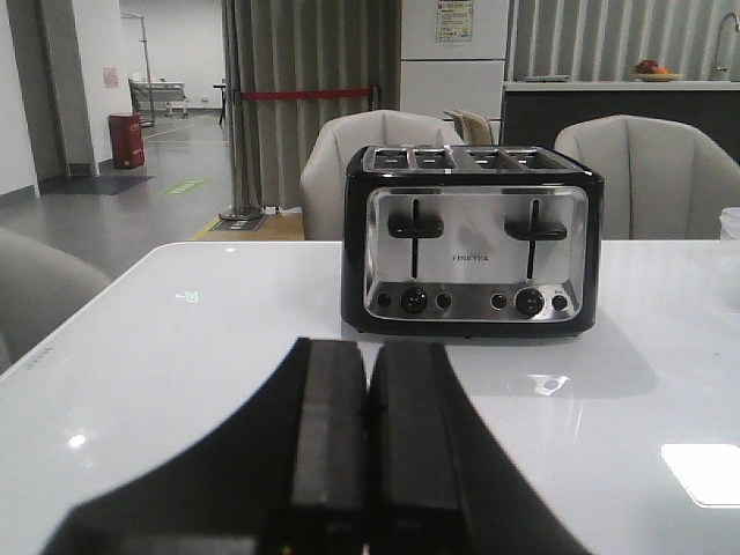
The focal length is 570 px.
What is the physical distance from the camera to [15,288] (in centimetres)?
68.6

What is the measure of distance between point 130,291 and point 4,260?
0.143m

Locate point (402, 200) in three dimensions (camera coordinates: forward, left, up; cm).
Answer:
(55.8, -3.2, 5.0)

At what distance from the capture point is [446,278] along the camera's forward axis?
578mm

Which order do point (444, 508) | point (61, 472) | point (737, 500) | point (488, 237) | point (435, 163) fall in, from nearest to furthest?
point (444, 508) < point (737, 500) < point (61, 472) < point (488, 237) < point (435, 163)

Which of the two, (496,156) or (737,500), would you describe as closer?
(737,500)

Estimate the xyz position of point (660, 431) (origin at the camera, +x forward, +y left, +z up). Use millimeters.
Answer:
(446, -226, -140)

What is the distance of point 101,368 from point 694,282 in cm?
72.2

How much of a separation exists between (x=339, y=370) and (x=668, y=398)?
480 millimetres

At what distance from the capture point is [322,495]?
74 mm

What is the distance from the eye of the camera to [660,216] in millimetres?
1385

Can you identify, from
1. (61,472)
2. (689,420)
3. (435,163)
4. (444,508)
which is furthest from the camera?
(435,163)

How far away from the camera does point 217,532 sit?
61 millimetres

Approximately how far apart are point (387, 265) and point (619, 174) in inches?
40.53

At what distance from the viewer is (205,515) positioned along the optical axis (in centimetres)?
6.3

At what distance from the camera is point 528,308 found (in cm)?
57.3

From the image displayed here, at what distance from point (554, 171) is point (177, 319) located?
1.435 feet

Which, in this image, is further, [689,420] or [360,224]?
[360,224]

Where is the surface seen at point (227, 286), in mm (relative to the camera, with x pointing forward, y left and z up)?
(747, 189, -45)

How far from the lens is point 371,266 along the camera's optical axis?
0.576 metres

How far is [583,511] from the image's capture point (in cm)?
36.5

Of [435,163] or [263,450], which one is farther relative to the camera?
[435,163]

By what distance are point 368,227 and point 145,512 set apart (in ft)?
1.659
